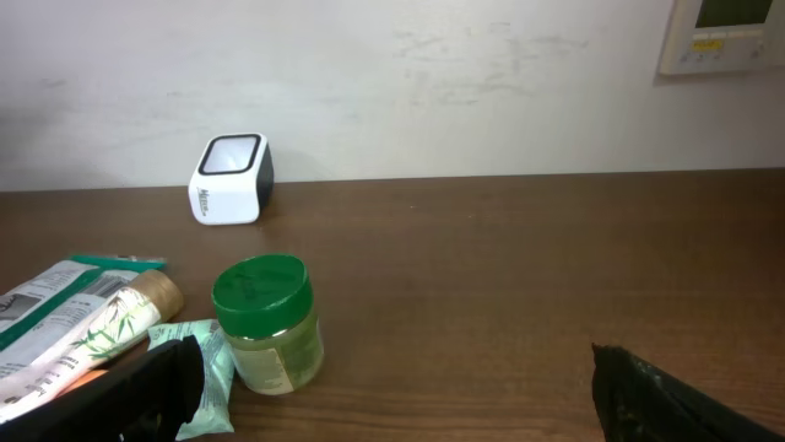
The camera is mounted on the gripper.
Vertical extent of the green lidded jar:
86 millimetres
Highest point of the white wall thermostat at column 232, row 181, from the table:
85 millimetres
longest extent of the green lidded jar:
102 millimetres
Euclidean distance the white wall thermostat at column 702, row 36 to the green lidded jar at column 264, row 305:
645 millimetres
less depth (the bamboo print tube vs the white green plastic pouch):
The white green plastic pouch
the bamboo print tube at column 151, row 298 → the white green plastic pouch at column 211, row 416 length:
143 millimetres
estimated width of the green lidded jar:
60 millimetres
